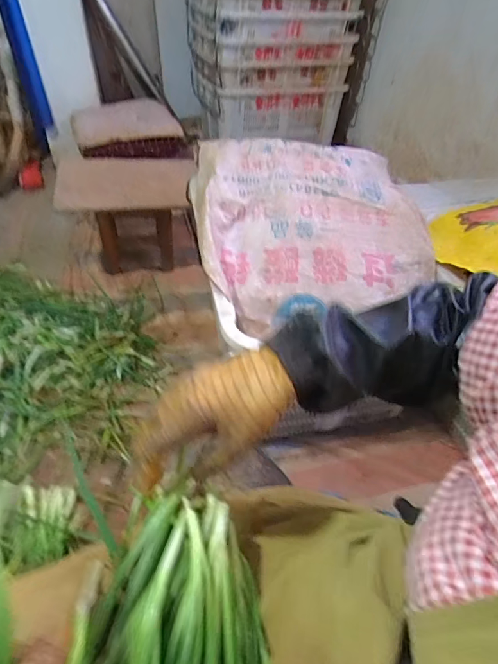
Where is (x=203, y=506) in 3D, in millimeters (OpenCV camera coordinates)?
(-40, 154, 349)

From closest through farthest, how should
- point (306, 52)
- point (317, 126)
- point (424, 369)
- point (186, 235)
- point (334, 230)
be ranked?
point (424, 369) < point (334, 230) < point (186, 235) < point (306, 52) < point (317, 126)

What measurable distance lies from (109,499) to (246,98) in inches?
63.67

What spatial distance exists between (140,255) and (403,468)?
3.438ft

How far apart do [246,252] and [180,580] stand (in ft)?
2.027

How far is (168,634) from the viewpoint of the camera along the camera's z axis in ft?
0.906

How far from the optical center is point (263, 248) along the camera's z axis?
2.637 feet

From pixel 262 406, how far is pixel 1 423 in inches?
32.64

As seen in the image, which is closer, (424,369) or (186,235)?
(424,369)

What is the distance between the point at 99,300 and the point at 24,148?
1.089m

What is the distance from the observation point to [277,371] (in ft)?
1.027

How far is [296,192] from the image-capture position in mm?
839

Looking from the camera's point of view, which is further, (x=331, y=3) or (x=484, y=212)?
(x=331, y=3)

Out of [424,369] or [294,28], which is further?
[294,28]

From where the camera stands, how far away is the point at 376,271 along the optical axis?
79.5 centimetres

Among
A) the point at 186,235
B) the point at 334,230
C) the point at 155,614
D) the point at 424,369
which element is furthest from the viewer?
the point at 186,235

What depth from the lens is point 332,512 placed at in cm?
40.4

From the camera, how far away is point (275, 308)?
30.96 inches

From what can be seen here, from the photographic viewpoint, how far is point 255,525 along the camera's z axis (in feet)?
1.393

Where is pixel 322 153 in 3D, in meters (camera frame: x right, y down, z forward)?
(0.172, -0.416, 0.927)

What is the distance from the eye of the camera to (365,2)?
1753mm

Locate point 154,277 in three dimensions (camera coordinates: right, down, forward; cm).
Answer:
(-31.1, -17.8, 130.4)

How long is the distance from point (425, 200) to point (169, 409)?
91.3cm
